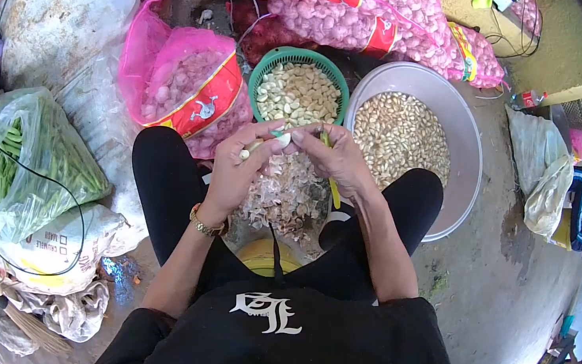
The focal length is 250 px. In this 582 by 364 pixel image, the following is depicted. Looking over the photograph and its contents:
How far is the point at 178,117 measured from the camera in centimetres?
51.9

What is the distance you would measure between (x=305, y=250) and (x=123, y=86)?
761 mm

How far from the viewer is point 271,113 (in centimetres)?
75.1

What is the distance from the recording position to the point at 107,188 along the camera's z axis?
450 millimetres

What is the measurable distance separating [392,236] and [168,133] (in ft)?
1.36

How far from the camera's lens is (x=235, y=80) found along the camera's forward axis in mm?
540

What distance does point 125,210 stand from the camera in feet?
1.72

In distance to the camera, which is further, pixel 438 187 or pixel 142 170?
pixel 438 187

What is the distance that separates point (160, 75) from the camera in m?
0.52

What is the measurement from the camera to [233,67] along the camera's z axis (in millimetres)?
525

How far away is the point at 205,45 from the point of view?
1.734 ft

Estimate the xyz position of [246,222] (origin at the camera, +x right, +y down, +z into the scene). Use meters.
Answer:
(-0.153, 0.139, 0.820)

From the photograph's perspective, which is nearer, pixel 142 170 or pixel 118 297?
pixel 142 170

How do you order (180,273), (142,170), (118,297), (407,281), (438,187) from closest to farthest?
(180,273), (407,281), (142,170), (438,187), (118,297)

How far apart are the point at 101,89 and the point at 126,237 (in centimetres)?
42.5

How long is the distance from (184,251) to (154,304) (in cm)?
10.0

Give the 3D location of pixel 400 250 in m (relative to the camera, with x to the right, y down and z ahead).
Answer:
(0.168, 0.099, 0.334)

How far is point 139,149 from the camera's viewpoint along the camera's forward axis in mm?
366

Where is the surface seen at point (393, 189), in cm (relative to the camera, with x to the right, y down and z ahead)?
(21.8, 1.3, 48.5)

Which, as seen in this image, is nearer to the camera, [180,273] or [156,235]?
[180,273]

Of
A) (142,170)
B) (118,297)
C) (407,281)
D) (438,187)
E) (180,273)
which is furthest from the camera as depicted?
(118,297)

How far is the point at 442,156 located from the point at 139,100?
1055mm

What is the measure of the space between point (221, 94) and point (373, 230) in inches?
17.13
